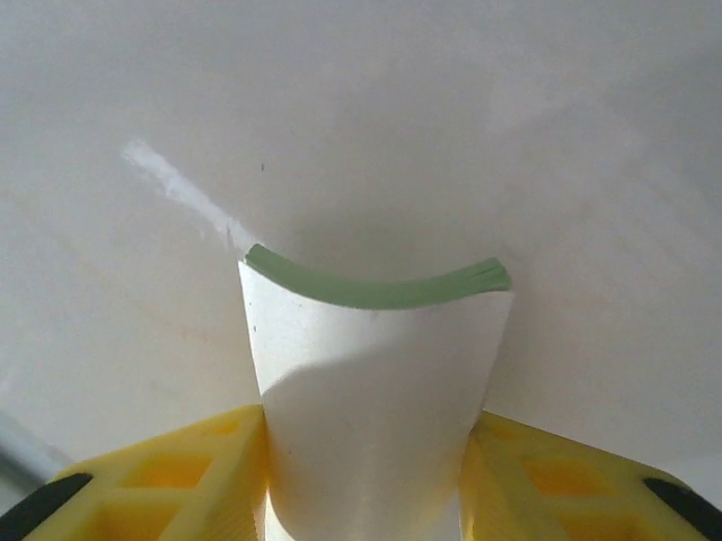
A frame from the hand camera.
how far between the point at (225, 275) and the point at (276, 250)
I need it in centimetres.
The distance is about 1.3 centimetres.
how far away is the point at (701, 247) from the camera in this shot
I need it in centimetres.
Its depth is about 8.5 centimetres.
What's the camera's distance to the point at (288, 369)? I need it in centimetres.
The depth is 7.5 centimetres.
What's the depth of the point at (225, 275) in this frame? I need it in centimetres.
The depth is 9.6 centimetres.
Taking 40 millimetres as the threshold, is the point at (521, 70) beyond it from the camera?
yes
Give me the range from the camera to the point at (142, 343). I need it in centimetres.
I'd say 10.3 centimetres.
